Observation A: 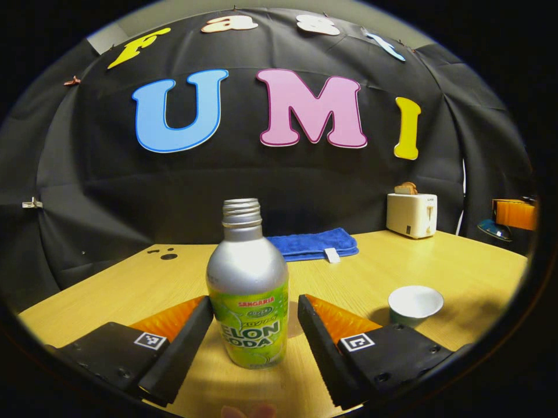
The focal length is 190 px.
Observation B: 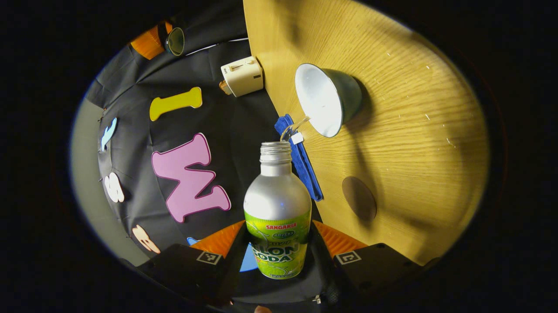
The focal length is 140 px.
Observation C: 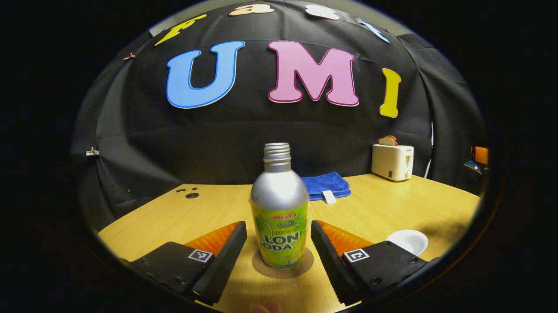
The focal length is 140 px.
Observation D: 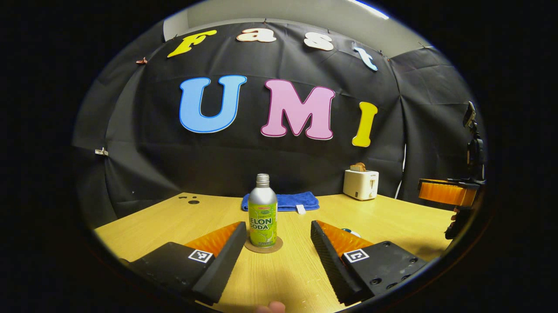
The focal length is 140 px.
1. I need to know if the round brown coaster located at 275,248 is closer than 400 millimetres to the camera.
Yes.
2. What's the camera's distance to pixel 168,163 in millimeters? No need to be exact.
513
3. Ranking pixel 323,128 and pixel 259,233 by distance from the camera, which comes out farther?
pixel 323,128
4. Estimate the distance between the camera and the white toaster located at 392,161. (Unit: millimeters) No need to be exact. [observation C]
396
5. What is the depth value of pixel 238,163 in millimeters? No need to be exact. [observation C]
467
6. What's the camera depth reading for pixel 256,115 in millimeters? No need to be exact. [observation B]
508
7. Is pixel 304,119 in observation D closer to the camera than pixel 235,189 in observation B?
No.
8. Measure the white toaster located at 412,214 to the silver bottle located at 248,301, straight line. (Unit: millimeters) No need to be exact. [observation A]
587
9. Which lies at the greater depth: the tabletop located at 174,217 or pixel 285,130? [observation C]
pixel 285,130
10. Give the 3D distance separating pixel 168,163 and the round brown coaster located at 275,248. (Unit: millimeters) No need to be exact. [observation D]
615
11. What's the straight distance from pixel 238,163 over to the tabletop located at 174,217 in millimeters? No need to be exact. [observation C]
293
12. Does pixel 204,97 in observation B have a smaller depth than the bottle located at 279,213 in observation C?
No.
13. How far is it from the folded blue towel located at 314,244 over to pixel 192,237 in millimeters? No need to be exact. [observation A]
358
